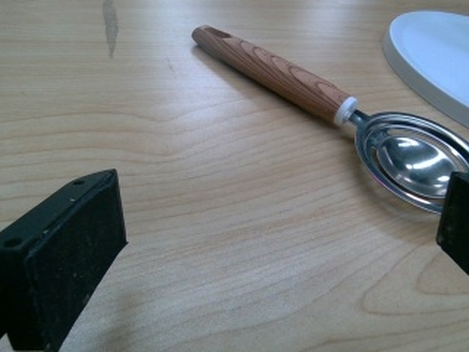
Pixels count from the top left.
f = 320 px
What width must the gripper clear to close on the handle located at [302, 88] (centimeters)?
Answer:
Maybe 1.9 cm.
